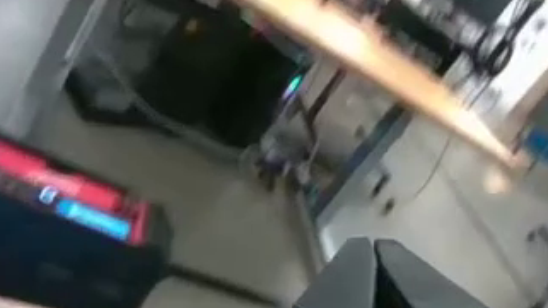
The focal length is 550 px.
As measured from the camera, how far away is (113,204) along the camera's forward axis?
1.118 meters

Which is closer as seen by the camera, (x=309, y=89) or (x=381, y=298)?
(x=381, y=298)

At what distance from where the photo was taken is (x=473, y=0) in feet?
9.148

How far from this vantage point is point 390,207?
3128 millimetres

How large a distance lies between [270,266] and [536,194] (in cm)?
403.4

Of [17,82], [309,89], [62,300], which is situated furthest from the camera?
[309,89]

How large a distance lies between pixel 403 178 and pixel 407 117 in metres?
1.488

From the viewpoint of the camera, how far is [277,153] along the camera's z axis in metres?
2.664

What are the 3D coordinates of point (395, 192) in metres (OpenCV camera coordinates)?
(0.741, 0.234, 3.303)

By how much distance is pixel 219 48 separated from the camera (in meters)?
2.174

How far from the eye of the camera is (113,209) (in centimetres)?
110.9

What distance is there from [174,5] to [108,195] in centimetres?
106.6

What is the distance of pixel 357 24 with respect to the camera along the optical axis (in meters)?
2.279

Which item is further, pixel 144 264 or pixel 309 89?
pixel 309 89

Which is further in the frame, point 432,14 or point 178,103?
point 432,14

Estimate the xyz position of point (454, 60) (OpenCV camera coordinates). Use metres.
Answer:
(0.941, -0.482, 2.800)

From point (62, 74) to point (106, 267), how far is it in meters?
1.217

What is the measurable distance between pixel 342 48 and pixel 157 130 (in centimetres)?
90.7

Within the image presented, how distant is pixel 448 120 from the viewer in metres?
1.854

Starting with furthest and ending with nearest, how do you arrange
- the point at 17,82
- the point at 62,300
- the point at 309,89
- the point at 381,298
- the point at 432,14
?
the point at 309,89
the point at 432,14
the point at 17,82
the point at 62,300
the point at 381,298

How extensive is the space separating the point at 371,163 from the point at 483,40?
98.1 centimetres

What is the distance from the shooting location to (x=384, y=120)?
2179 millimetres

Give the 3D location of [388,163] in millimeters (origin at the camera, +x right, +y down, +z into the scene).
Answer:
(750, 62, 3551)
